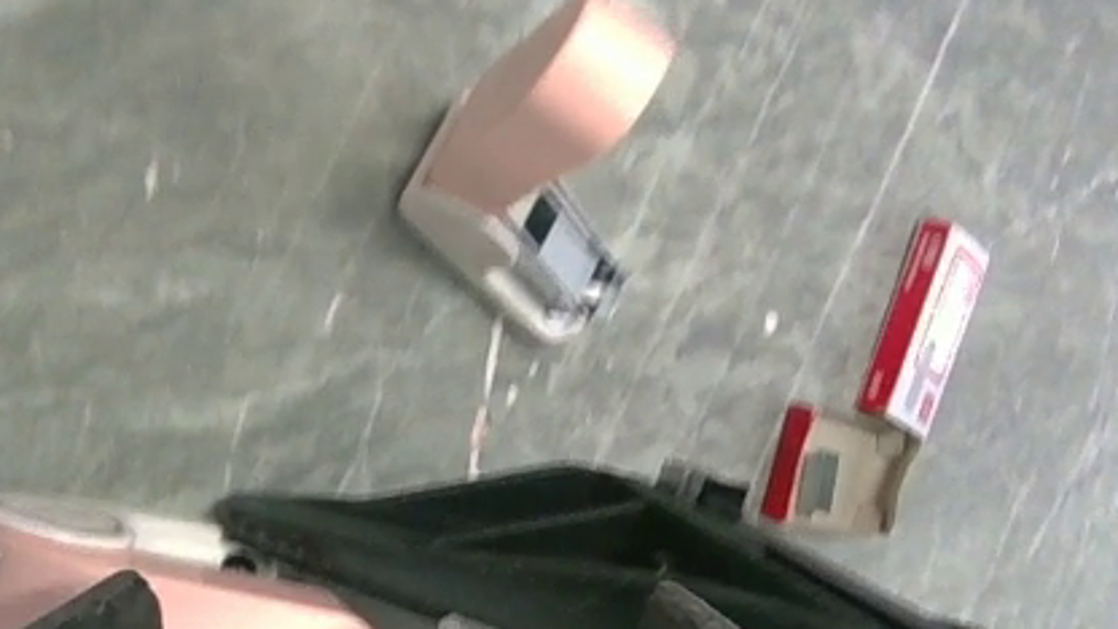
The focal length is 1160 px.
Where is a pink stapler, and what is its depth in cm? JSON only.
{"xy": [552, 106], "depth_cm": 17.2}
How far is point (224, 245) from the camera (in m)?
0.210
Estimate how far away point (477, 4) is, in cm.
23.8
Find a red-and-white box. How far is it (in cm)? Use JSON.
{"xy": [941, 280], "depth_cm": 39.2}
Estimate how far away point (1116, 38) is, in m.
0.486
